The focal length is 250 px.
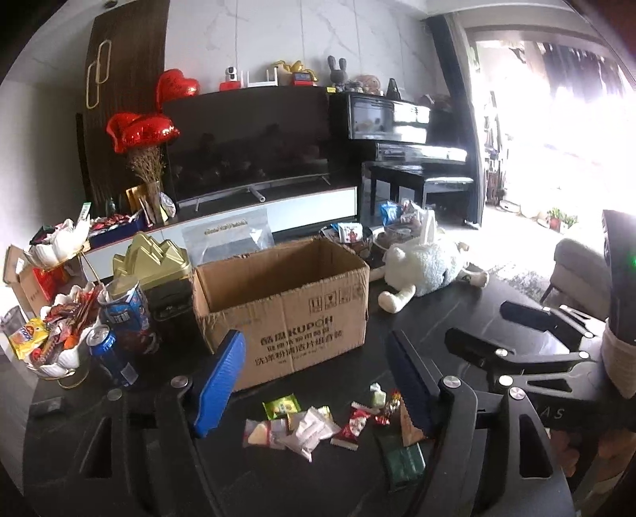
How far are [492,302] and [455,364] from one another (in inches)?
9.12

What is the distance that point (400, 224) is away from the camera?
0.66 meters

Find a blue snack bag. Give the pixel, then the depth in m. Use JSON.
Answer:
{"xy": [127, 314], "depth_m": 0.325}

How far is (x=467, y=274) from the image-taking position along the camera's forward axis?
0.52 metres

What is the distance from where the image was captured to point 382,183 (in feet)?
6.76

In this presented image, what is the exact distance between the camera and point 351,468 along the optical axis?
0.22 meters

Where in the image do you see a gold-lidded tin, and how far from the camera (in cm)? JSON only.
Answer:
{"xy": [149, 259], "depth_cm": 43.2}

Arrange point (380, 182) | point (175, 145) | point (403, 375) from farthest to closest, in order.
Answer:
point (380, 182)
point (175, 145)
point (403, 375)

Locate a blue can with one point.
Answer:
(109,354)

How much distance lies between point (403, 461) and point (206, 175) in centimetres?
170.6

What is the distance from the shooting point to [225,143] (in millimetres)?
1379

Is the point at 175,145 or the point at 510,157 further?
the point at 510,157

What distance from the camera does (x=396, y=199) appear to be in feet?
6.26

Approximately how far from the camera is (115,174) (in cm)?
115.2

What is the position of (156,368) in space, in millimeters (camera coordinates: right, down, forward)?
(-291, 179, 352)

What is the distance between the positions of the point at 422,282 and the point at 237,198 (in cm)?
137.0

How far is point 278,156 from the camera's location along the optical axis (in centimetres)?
158.3

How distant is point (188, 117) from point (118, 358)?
59.48 inches

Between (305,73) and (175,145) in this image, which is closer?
(175,145)

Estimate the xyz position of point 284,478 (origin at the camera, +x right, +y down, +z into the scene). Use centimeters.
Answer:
(-3.6, 24.7, 21.0)
